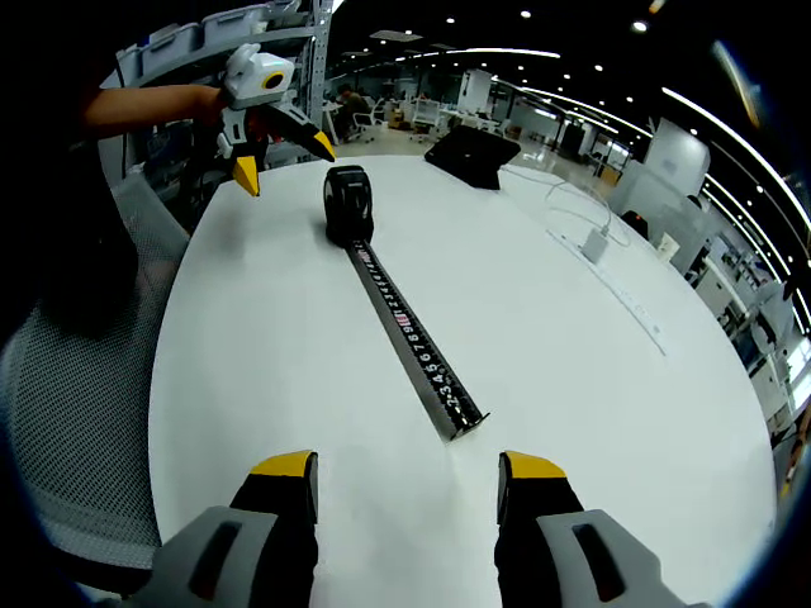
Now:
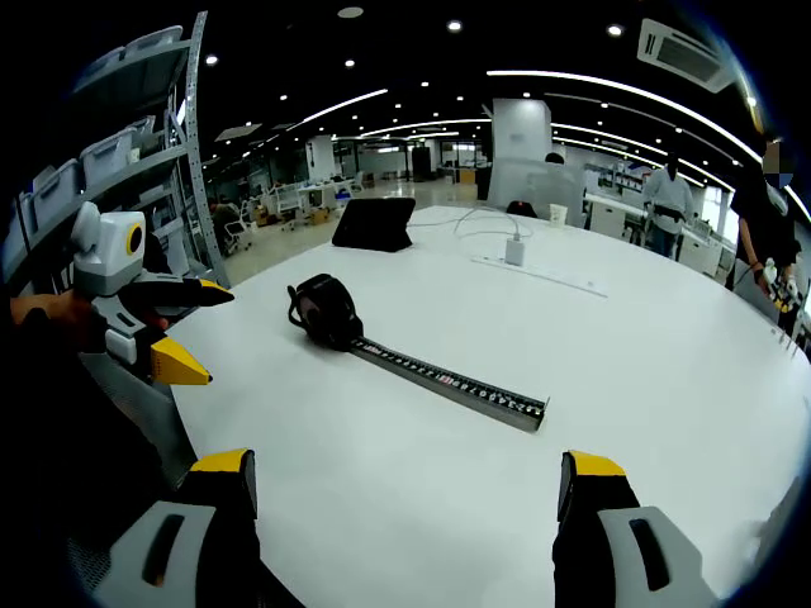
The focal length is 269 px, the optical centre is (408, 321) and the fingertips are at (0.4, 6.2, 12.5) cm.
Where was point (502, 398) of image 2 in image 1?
[441, 376]
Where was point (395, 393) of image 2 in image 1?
[351, 307]
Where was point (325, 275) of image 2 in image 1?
[357, 167]
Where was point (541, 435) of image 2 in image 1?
[454, 447]
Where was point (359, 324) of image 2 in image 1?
[369, 228]
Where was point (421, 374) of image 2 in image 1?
[385, 300]
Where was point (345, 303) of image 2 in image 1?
[356, 199]
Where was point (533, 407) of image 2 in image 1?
[464, 411]
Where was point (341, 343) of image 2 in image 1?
[341, 237]
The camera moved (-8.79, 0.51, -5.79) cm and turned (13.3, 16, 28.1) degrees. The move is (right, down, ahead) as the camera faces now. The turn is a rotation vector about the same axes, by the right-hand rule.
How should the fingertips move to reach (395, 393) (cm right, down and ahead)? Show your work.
In image 1: (351, 307)
Lens distortion: small
Corrected for the turn = (351, 307) rotated by (-13.3, -16, -28.1) degrees = (282, 422)
Disparity in x = 282 - 395 = -113 px
Pixels from centre = 282 - 408 = -126 px
Depth = (focal length * move right - pixels from centre * move ahead) / disparity = (269 * (-8.79) - (-126) * (-5.79)) / (-113) = (-2364.51 - 729.54) / (-113) = -3094.05 / (-113) = 27.4 cm
Right of the camera: about -1.3 cm
Down from the camera: about 7.5 cm
From the fingertips = (right, down, depth) - fingertips = (-1.3, 7.5, 27.4) - (0.4, 6.2, 12.5) = (-1.7, 1.3, 14.9) cm
Would the fingertips close on that exact spot? no
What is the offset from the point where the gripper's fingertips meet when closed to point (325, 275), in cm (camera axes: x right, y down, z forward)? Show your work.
In image 1: (357, 167)
Lens distortion: too large to triangulate
Depth by eye: about 31.6 cm
Right of the camera: about -10.3 cm
Down from the camera: about -5.7 cm
From the fingertips = (right, down, depth) - fingertips = (-10.3, -5.7, 31.6) - (0.4, 6.2, 12.5) = (-10.7, -11.9, 19.1) cm
Would the fingertips close on that exact spot? no
